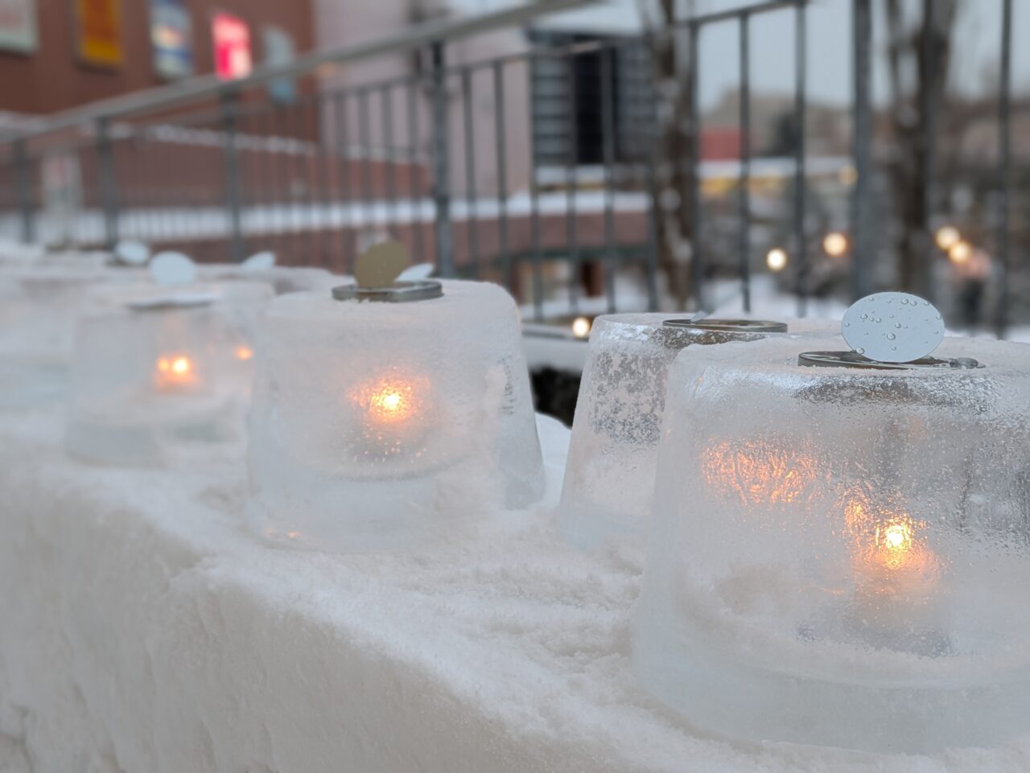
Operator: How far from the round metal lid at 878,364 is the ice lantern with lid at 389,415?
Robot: 44.0 cm
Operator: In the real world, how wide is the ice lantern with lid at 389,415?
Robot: 24.1 cm
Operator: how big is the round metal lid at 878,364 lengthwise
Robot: 11.7 cm
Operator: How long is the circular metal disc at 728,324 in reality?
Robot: 9.3 cm
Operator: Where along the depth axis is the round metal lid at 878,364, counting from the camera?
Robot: 98.7 cm
